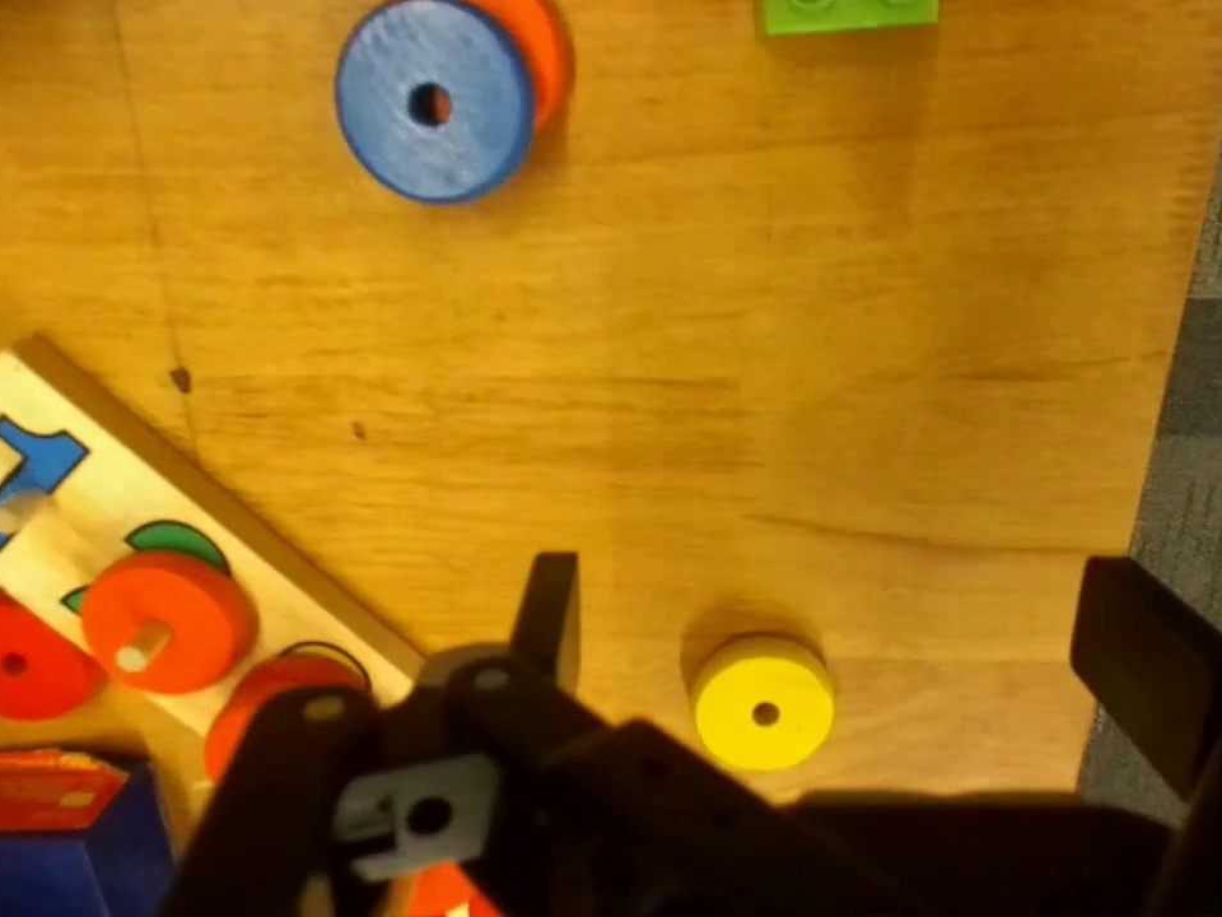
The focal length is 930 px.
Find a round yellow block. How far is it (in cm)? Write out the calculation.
Pixel: (738, 708)
Endpoints: (691, 703), (835, 703)
Span in pixels = 835 - 691 = 144 px
True span ≈ 3.7 cm
Distance from the camera = focal length * true span / span in pixels = 930 * 3.7 / 144 = 23.9 cm
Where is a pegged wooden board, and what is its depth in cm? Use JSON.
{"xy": [110, 487], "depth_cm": 21.7}
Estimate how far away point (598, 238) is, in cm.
20.3
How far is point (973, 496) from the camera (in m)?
0.226
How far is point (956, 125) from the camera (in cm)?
19.2
